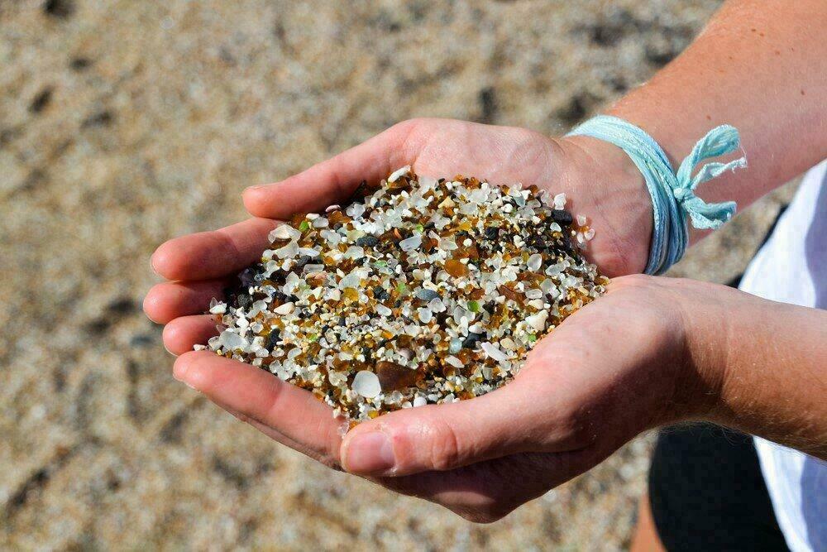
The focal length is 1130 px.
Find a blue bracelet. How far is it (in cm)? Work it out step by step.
Position in the image: (671, 183)
Opposite edges: (608, 115), (704, 228)
Span in the image = √((704 - 608)² + (228 - 115)²) = 148 px
Real span ≈ 5.2 cm
Depth = focal length × real span / span in the image = 1130 × 5.2 / 148 = 39.7 cm
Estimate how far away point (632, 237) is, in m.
0.395
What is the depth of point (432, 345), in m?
0.353
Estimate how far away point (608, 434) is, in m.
0.333
